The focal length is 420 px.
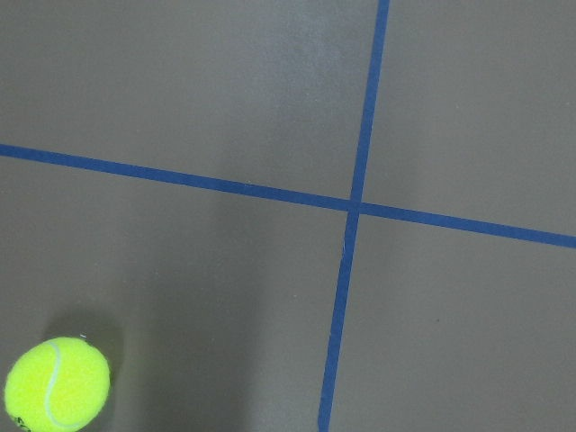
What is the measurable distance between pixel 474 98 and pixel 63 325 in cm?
40.8

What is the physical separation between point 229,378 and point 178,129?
0.714 feet

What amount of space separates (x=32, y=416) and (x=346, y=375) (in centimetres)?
23.1

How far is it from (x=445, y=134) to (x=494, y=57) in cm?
8.8

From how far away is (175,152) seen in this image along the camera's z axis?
363 millimetres

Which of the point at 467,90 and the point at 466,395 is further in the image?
the point at 467,90

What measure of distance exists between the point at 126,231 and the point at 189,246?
5.5cm

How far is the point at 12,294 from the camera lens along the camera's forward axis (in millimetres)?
349

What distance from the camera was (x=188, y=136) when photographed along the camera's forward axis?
36.5 centimetres

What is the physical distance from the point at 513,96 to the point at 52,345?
43.2 centimetres

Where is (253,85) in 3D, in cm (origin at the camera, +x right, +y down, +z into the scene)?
(-3.1, -11.6, 37.1)

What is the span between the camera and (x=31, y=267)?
35.1cm

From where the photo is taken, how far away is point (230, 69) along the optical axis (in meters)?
0.372

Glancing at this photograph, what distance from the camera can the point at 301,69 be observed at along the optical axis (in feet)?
1.225

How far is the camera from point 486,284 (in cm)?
35.6

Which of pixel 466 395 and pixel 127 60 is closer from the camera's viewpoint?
pixel 466 395

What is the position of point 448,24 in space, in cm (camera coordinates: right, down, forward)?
(14.7, -17.4, 38.0)

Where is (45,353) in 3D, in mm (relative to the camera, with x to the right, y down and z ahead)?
(-174, 99, 296)

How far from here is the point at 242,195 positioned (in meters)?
0.361

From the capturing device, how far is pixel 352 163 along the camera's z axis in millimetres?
365

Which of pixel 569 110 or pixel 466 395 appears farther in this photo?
pixel 569 110
